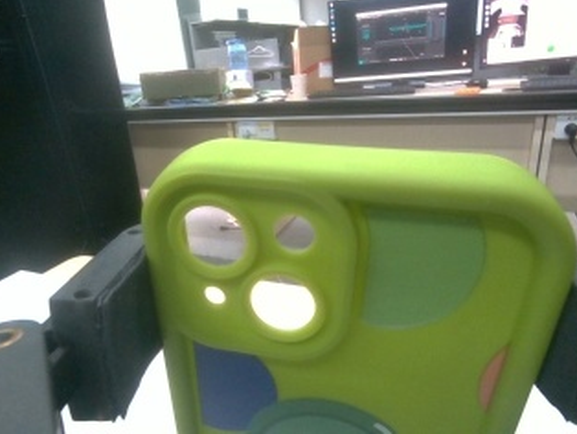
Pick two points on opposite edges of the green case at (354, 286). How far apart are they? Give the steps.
Actual span ≈ 7.9 cm
Opposite edges: (155, 286), (568, 286)
Span in pixels = 568 - 155 = 413 px
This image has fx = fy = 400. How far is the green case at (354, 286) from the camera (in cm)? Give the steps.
Depth = focal length × actual span / span in pixels = 400 × 7.9 / 413 = 7.7 cm
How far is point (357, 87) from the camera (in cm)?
191.0
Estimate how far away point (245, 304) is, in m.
0.08
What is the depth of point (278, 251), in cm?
7.6
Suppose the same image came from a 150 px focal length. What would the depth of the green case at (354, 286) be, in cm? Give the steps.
Depth = focal length × actual span / span in pixels = 150 × 7.9 / 413 = 2.9 cm
